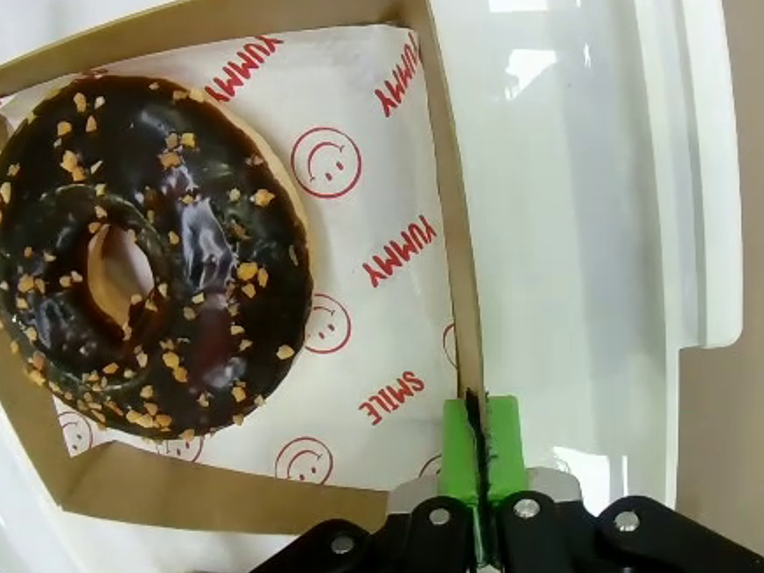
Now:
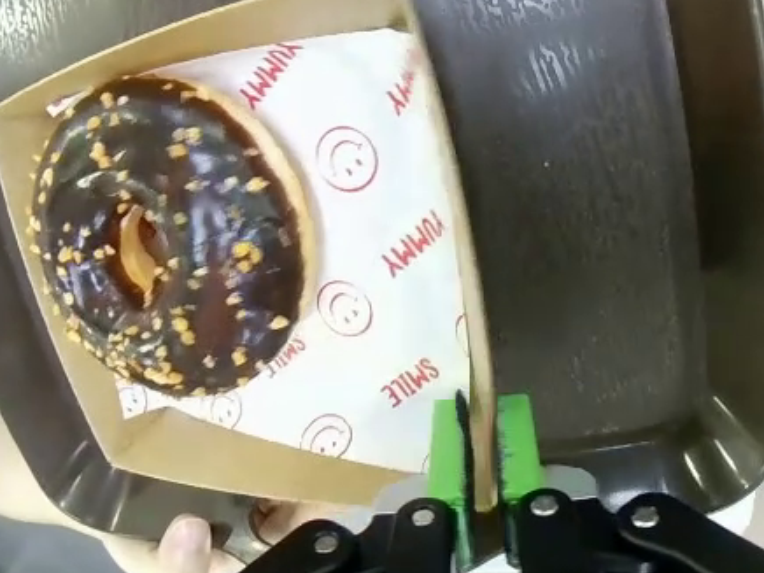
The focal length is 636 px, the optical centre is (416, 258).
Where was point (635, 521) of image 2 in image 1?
on the gripper
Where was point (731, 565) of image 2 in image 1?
on the gripper
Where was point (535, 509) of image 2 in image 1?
on the gripper
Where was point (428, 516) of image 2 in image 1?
on the gripper
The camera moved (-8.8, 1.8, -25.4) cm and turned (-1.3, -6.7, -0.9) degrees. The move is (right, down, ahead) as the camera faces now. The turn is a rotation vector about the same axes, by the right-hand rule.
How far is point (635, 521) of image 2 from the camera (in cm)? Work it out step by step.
Same point in image 1: it moves with the camera, so can't triangulate
Estimated depth: about 9.6 cm
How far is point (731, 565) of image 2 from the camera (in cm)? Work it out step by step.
Same point in image 1: it moves with the camera, so can't triangulate
Estimated depth: about 8.1 cm
